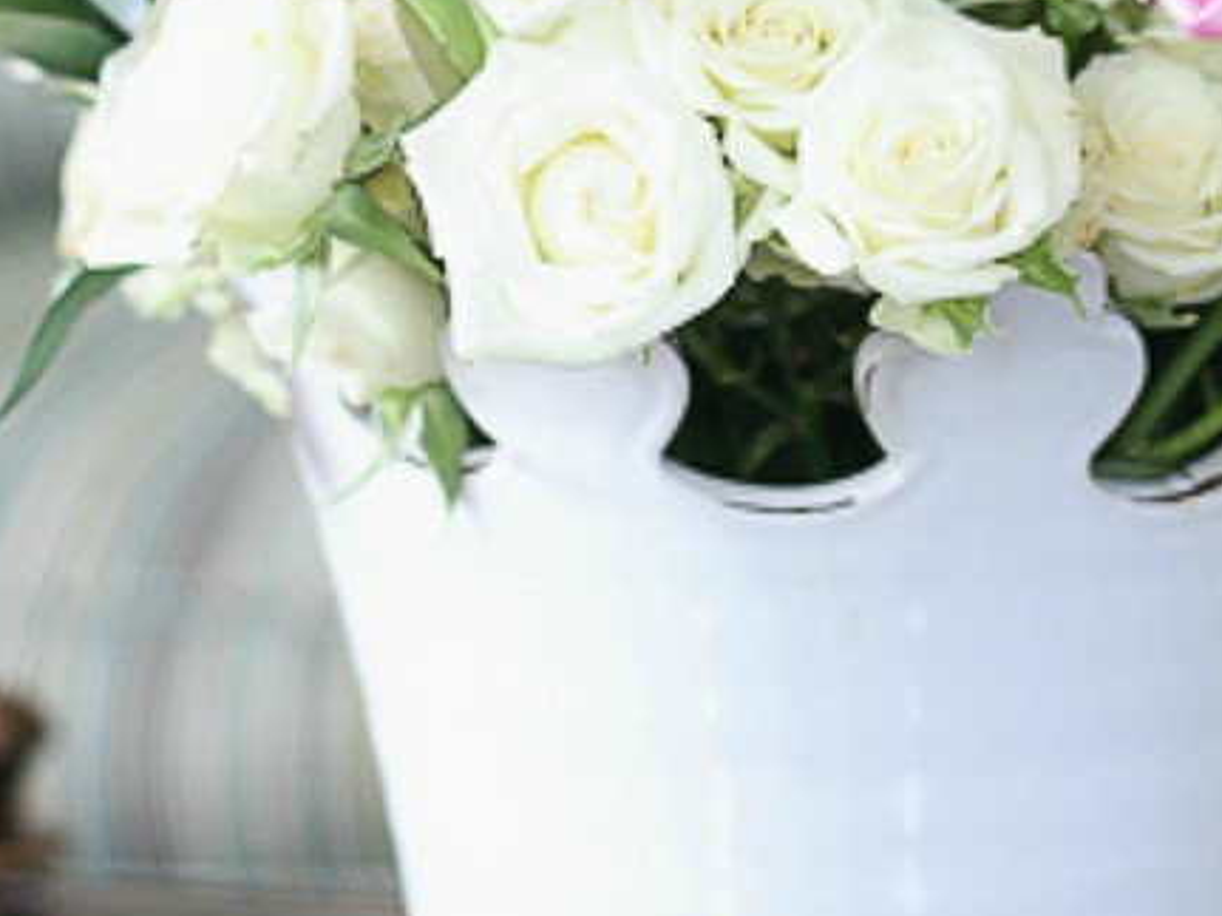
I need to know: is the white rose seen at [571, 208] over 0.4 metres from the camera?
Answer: yes
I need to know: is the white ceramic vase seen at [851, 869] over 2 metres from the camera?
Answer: no
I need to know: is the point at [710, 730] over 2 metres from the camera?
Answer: no
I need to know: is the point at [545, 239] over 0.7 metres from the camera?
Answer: yes
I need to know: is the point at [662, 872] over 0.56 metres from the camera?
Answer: yes
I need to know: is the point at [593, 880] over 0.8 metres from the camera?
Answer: yes
